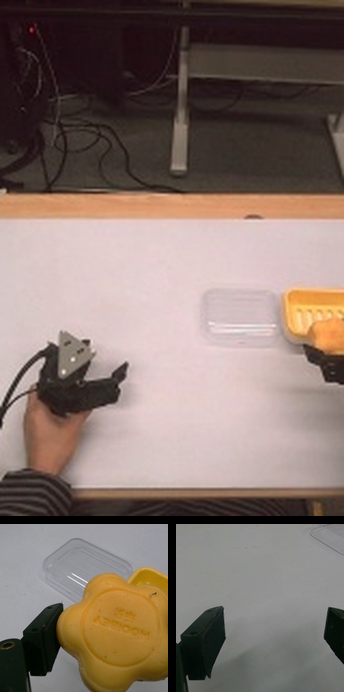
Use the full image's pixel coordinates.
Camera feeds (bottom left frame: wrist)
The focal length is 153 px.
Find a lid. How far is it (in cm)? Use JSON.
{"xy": [86, 566], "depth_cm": 26.4}
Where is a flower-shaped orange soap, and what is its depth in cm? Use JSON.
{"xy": [118, 632], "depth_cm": 6.1}
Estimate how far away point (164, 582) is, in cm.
21.3
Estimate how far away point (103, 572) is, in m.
0.258
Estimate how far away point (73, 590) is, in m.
0.238
